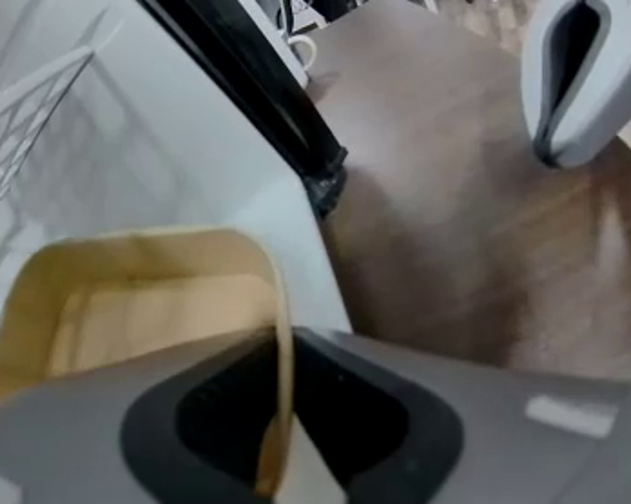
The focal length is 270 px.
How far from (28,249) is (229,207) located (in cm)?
18.9

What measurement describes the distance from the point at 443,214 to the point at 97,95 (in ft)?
0.850

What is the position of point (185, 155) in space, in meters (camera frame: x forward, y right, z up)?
(0.171, -0.092, 0.067)

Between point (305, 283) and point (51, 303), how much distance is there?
0.167 m

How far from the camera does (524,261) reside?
0.534 feet

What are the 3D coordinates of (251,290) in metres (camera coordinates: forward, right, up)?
(0.142, -0.033, -0.021)

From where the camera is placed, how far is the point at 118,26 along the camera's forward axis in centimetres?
9.5

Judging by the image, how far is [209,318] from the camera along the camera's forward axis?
142 mm

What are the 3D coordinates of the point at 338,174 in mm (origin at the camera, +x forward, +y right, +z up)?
(250, 22, 71)

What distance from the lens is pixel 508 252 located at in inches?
6.70

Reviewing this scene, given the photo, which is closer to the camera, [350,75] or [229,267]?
[229,267]

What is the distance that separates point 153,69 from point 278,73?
9.0 centimetres

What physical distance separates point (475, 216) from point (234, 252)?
0.560 feet

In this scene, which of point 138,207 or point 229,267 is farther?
point 138,207

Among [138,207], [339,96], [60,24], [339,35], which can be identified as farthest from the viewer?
[339,35]

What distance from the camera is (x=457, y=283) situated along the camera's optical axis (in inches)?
7.14

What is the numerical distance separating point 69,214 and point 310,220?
20.9 centimetres

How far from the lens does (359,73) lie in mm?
349

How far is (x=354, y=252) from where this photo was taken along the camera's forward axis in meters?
0.232

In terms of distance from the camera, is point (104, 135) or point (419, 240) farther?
point (419, 240)

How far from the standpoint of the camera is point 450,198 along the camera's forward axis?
8.19 inches

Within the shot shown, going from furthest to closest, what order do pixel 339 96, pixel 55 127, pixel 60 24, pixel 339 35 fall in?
pixel 339 35 > pixel 339 96 > pixel 55 127 > pixel 60 24

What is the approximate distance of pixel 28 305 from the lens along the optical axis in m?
0.123
